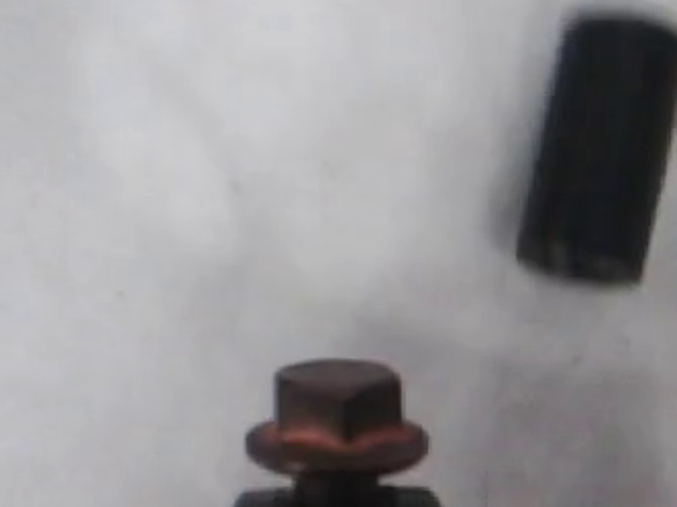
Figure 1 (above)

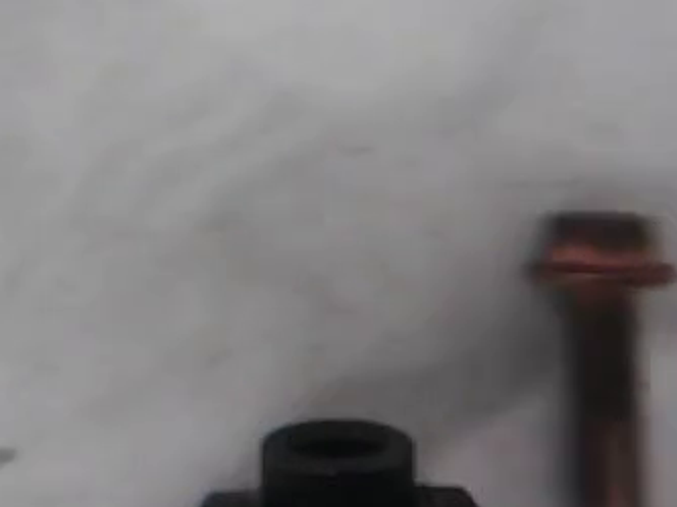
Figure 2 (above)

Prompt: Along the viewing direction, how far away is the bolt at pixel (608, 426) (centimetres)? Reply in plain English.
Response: The z-distance from the camera to the bolt at pixel (608, 426) is 14.8 cm.

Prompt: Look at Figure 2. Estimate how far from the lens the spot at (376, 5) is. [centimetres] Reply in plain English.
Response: The spot at (376, 5) is at a depth of 14.9 cm.

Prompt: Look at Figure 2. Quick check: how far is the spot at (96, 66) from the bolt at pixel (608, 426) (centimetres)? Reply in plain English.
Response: distance from the spot at (96, 66) to the bolt at pixel (608, 426) is roughly 9.0 cm

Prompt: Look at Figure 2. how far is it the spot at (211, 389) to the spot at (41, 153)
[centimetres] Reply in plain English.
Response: As the crow flies, the spot at (211, 389) to the spot at (41, 153) is 4.1 cm.

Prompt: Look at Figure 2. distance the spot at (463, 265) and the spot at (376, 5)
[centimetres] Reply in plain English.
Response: The estimated distance from the spot at (376, 5) to the spot at (463, 265) is 4.1 cm.

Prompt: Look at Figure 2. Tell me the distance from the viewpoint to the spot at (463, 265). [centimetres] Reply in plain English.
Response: The depth of the spot at (463, 265) is 15.2 cm.

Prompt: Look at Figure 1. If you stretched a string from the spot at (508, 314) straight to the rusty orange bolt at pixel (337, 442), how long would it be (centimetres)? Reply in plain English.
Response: The vector from the spot at (508, 314) to the rusty orange bolt at pixel (337, 442) has a length of 5.1 cm.

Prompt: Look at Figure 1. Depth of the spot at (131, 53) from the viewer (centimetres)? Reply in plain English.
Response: Along the camera's viewing axis, the spot at (131, 53) is 14.5 cm out.

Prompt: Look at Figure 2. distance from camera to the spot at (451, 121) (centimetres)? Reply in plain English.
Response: Along the camera's viewing axis, the spot at (451, 121) is 15.2 cm out.

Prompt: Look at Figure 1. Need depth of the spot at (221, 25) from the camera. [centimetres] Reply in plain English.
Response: Looking through the camera, the spot at (221, 25) is about 14.5 cm away.

